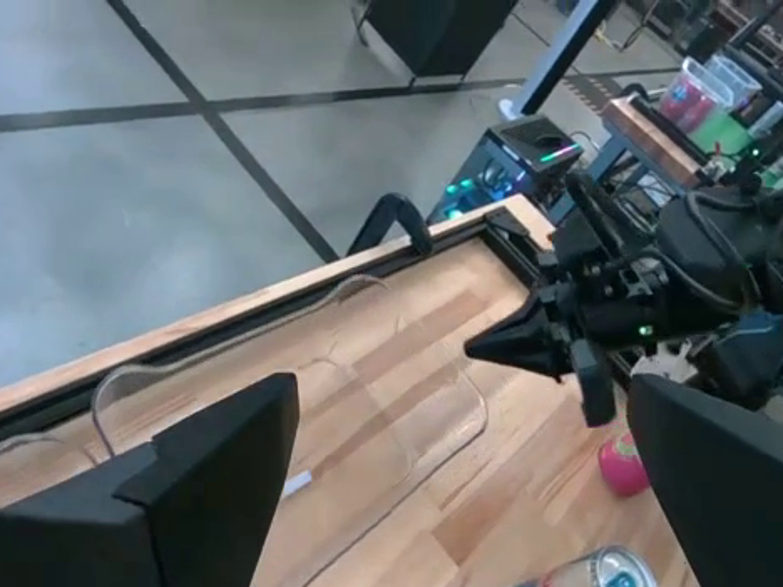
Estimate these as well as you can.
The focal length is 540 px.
The can at [609, 576] sits 328 millimeters from the gripper's fingertips.
